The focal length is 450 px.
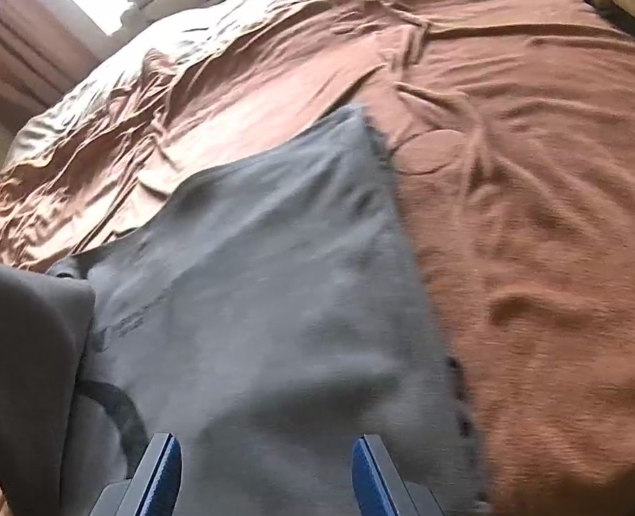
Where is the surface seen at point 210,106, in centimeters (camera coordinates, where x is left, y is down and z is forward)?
(15.3, -23.0, 65.7)

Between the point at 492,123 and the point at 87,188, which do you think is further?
the point at 87,188

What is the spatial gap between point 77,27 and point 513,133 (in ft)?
5.868

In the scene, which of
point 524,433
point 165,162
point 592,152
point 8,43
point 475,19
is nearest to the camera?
point 524,433

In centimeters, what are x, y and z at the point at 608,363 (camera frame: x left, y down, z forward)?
(-12.1, 3.8, 16.1)

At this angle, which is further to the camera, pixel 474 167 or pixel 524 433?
pixel 474 167

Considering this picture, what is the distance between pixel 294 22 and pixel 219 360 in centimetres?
57.5

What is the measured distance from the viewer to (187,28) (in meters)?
1.149

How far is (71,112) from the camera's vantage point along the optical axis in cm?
111.3

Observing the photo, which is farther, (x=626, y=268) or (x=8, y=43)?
(x=8, y=43)

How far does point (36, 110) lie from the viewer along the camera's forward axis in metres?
1.616

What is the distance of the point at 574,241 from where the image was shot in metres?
0.208

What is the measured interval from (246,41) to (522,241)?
1.991 ft

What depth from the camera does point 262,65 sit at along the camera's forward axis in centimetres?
65.2

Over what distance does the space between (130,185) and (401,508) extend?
0.641 m

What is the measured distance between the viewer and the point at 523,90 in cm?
30.8

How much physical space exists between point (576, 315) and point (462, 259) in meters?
0.071

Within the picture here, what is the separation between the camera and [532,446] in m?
0.156

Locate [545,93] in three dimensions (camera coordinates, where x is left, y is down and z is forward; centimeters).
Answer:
(-16.6, -12.4, 29.4)

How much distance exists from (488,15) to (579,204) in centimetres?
30.2

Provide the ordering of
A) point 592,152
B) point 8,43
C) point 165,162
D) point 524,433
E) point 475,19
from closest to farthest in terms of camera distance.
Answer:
point 524,433 → point 592,152 → point 475,19 → point 165,162 → point 8,43

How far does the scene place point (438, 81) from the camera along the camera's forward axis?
37.3 centimetres

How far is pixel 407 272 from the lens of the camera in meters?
0.246
